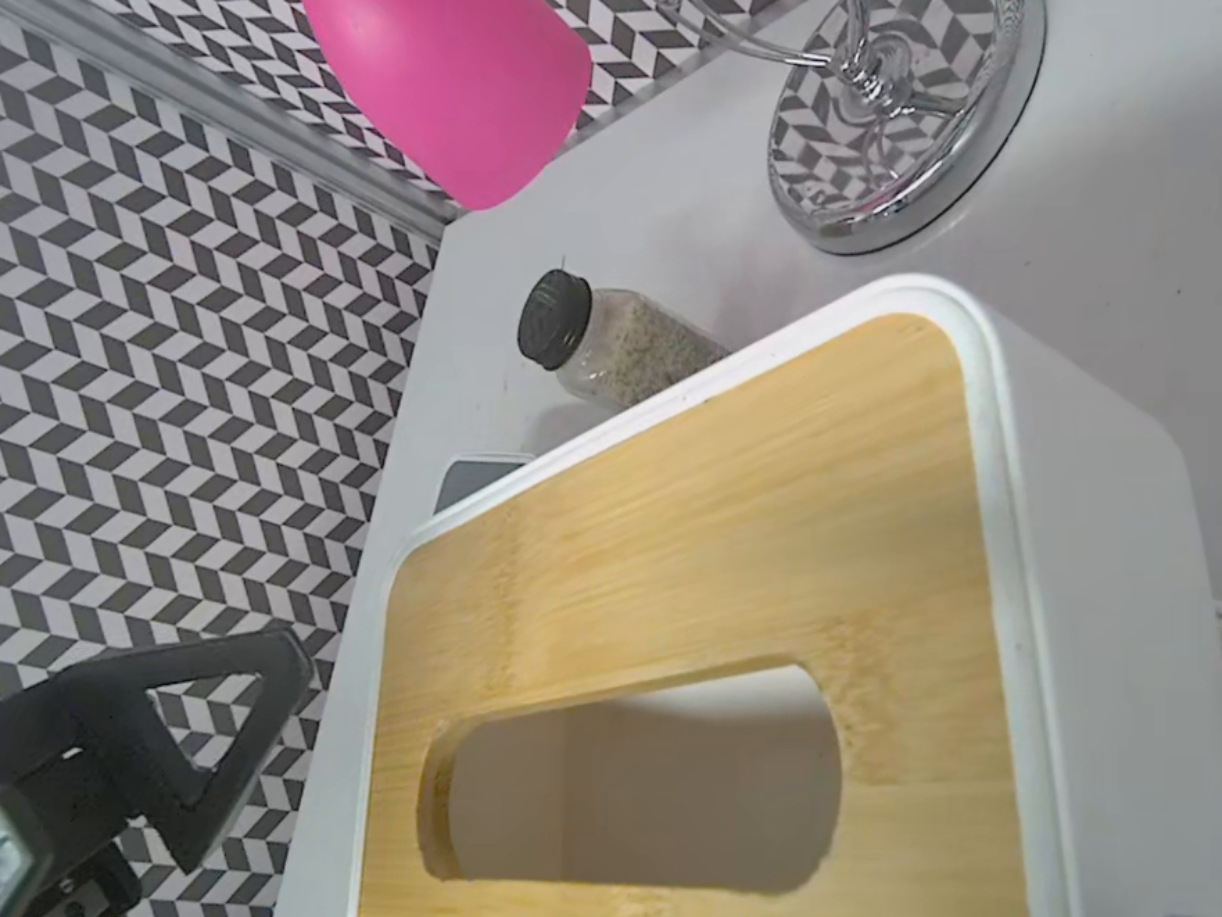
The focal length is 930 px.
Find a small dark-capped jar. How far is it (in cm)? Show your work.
Position in the image: (602, 346)
Endpoints: (580, 397), (644, 296)
Size in the image = √((644 − 580)² + (397 − 296)²) = 120 px
True size ≈ 5.4 cm
Depth = focal length × true size / size in the image = 930 × 5.4 / 120 = 41.9 cm
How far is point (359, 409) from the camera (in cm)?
89.5
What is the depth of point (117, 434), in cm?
75.6
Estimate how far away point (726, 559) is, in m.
0.141
